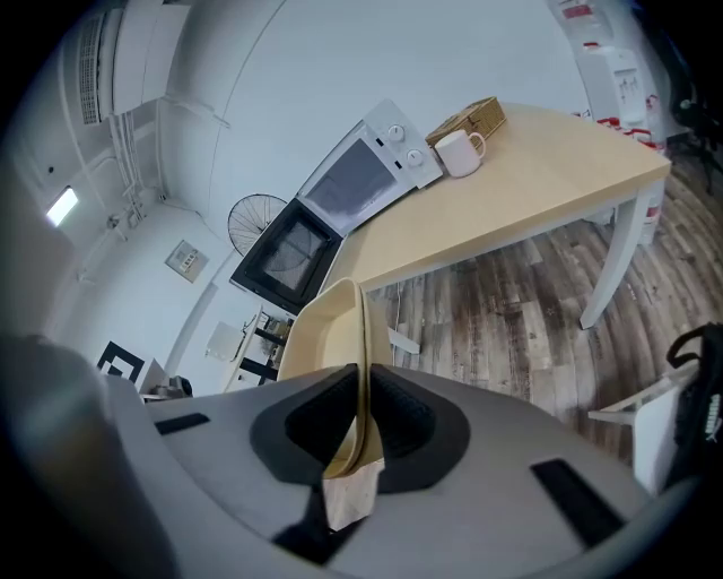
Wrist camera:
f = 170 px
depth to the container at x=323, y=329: 21.6 cm
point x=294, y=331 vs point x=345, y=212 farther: Point x=345, y=212
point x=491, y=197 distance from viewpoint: 26.1 cm
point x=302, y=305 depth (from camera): 50.5 cm
